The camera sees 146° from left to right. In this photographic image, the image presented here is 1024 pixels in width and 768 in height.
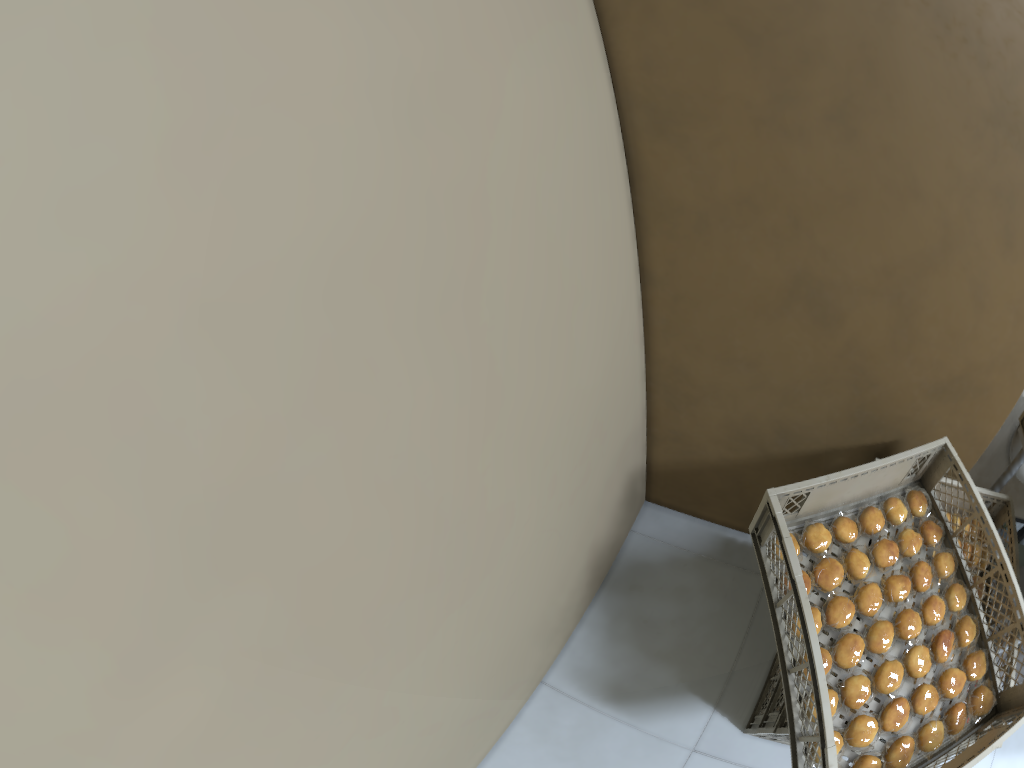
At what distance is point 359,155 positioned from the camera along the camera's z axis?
0.863 feet

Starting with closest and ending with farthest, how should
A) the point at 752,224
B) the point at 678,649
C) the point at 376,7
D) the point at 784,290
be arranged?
the point at 376,7 < the point at 752,224 < the point at 784,290 < the point at 678,649

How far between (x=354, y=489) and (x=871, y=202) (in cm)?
82.3

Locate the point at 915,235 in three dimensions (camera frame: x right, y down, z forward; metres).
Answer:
(0.663, -0.244, 0.388)

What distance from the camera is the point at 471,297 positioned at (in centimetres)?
40.9

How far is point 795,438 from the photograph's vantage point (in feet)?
2.67

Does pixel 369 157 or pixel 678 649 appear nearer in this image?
pixel 369 157

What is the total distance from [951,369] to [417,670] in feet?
3.59

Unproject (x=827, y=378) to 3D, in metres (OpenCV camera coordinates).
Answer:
(0.665, -0.012, 0.667)

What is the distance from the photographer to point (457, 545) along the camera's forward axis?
48.6cm

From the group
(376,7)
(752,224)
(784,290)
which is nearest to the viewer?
(376,7)

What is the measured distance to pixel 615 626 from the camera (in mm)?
1073

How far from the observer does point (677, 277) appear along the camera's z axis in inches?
29.66

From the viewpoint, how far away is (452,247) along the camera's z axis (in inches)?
14.58

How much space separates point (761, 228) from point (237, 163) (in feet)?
2.43

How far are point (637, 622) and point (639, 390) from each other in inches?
29.03

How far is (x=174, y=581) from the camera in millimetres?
199

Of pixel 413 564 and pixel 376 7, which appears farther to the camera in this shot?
pixel 413 564

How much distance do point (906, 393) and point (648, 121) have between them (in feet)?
2.47

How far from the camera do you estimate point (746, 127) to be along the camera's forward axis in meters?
0.48

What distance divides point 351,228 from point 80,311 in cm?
20.7

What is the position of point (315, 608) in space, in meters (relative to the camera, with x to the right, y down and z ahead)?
(-0.191, 0.218, 0.316)

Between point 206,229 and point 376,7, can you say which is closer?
point 206,229
